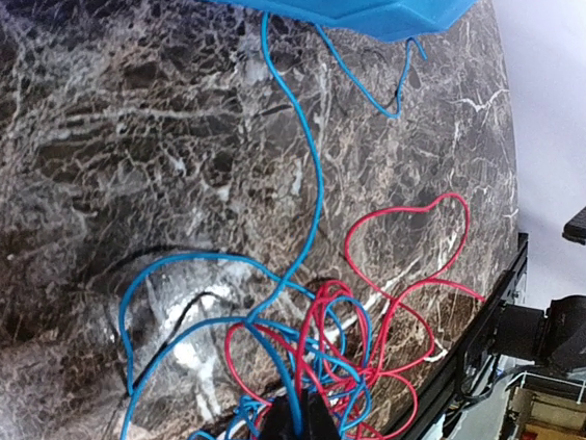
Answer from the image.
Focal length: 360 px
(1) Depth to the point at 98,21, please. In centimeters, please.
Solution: 9.3 cm
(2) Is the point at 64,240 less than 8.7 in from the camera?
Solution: Yes
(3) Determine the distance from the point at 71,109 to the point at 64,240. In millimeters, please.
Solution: 41 mm
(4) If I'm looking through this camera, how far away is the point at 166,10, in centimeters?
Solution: 10.9 cm
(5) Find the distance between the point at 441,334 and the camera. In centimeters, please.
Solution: 28.0 cm
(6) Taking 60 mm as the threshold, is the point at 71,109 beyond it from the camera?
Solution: Yes
